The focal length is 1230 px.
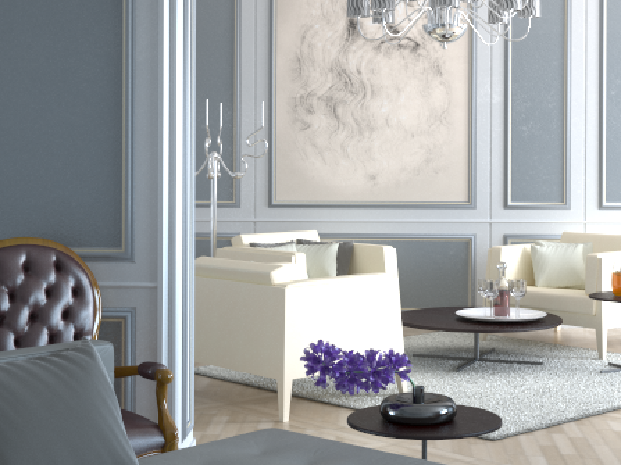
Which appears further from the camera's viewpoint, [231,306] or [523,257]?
[523,257]

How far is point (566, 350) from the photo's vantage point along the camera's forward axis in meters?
6.74

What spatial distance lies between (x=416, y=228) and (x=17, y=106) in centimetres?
395

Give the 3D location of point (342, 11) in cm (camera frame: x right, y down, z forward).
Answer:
(20, -138, 761)

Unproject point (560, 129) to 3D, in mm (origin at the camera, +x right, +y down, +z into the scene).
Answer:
(1555, -638, 7570)

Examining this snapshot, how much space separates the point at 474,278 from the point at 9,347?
14.2 ft

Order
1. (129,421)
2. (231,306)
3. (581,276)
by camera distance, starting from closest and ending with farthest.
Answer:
(129,421) → (231,306) → (581,276)

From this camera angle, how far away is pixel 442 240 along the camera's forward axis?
302 inches

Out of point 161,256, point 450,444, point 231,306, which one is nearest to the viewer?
point 161,256

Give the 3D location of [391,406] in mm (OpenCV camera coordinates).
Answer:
(212, 453, 3253)

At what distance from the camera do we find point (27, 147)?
13.4 feet

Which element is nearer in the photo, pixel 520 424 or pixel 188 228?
pixel 188 228

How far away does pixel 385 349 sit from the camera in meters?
5.46

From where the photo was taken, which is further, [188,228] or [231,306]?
[231,306]

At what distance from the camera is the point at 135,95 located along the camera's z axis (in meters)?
4.06

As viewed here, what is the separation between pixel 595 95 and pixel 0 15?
175 inches

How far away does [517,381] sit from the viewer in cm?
585

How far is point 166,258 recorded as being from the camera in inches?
161

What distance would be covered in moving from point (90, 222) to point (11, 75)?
55cm

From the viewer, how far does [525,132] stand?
24.9 feet

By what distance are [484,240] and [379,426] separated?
4541 mm

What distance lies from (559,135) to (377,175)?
116cm

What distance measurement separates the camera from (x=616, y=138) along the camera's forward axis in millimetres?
7552
